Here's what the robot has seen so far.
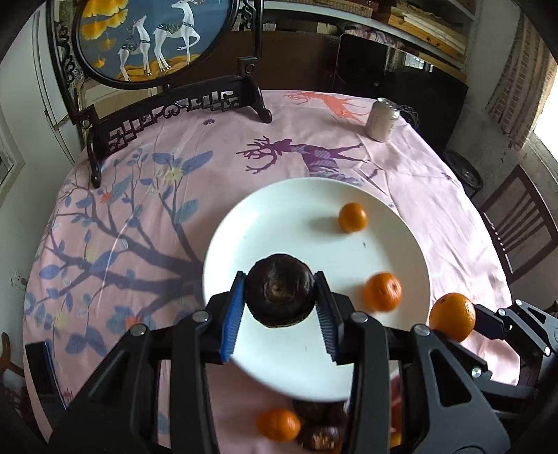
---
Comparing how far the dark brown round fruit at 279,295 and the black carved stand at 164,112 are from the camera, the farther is the black carved stand.
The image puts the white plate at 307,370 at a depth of 16.8 cm.
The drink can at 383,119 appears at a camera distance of 37.6 cm.
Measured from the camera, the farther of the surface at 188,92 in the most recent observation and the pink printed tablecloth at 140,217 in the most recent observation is the surface at 188,92 in the most recent observation.
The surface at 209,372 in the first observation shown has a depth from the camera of 16.4 cm.
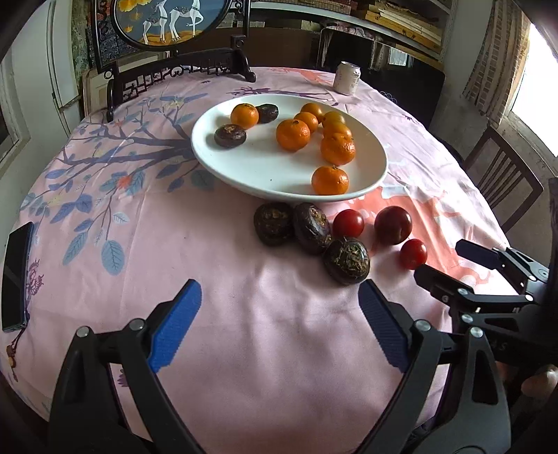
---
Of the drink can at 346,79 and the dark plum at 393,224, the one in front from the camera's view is the dark plum.
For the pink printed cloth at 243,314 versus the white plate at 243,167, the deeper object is the white plate.
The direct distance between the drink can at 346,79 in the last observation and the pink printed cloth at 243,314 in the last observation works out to 57.0 cm.
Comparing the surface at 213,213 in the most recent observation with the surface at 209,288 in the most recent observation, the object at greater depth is the surface at 213,213 in the most recent observation.
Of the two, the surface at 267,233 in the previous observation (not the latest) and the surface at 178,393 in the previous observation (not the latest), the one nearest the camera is the surface at 178,393 in the previous observation (not the latest).
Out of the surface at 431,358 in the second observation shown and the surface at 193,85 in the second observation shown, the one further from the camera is the surface at 193,85 in the second observation shown.
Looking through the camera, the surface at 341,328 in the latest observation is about 14.8 cm away.
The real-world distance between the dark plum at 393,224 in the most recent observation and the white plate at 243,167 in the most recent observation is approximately 17.1 cm.
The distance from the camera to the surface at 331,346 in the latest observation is 13.8 cm.
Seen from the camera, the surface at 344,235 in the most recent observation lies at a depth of 18.6 cm.
